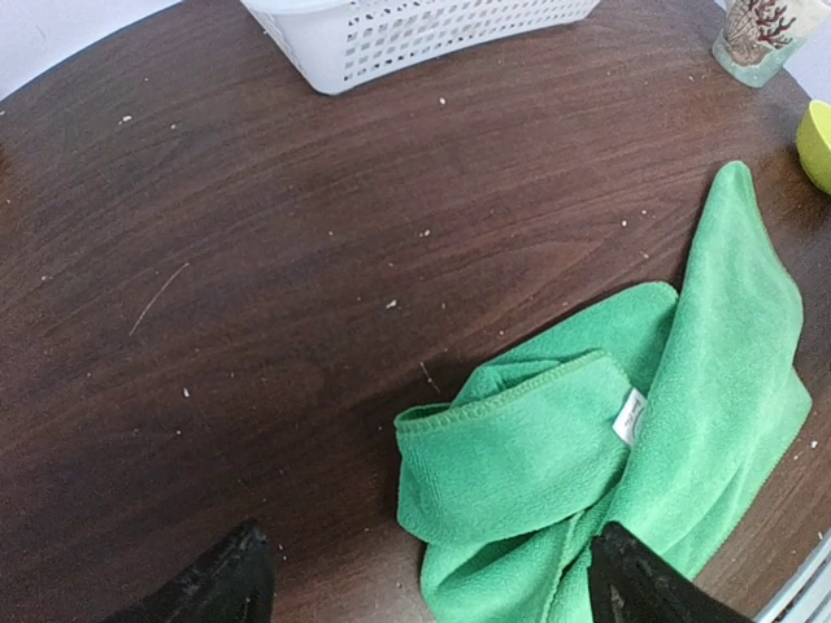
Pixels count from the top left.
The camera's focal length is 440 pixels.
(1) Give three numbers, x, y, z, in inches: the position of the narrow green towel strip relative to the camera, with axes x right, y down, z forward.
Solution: 1.6, 2.5, 7.0
